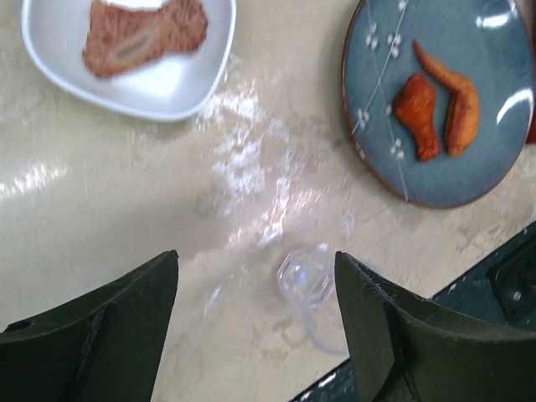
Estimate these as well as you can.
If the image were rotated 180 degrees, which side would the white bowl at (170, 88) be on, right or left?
right
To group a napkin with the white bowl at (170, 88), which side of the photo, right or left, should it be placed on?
left
